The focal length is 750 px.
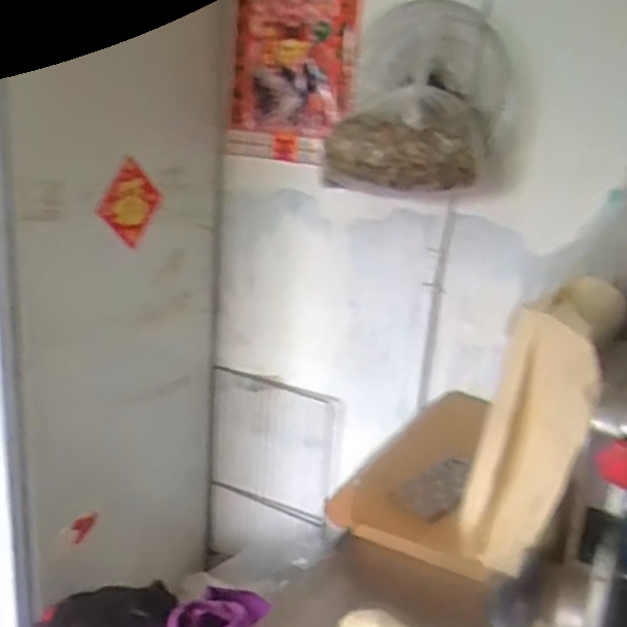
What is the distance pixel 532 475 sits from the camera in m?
0.804

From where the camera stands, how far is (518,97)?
3.845 ft

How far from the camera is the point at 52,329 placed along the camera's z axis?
1.168m

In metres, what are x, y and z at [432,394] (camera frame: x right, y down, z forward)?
(0.220, 0.150, 1.385)

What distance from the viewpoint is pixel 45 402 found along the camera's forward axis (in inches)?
46.76

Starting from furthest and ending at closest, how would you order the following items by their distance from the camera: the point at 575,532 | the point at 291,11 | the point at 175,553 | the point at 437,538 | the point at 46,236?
the point at 175,553 → the point at 291,11 → the point at 46,236 → the point at 437,538 → the point at 575,532

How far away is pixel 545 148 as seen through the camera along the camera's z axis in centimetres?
111.1

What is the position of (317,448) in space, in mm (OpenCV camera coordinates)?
(7, 277, 1522)

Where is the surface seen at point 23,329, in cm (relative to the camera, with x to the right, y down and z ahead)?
(-44.0, 2.4, 112.3)

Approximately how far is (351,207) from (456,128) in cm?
29.2

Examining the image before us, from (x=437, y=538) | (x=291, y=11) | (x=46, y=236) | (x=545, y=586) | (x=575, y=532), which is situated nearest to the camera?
(x=575, y=532)

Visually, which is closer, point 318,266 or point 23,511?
point 23,511

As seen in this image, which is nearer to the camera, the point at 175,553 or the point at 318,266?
the point at 318,266

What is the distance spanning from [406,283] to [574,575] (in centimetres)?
65.7

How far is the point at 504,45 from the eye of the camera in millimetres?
1189

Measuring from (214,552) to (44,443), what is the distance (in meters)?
0.636

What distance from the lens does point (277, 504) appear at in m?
1.601

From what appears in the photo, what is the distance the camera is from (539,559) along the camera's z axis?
0.831 m

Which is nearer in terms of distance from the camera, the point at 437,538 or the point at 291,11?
the point at 437,538

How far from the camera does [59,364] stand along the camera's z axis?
1196 millimetres

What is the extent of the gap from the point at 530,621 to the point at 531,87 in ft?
2.472

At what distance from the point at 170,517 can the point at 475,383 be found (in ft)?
2.296

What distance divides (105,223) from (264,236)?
357 millimetres
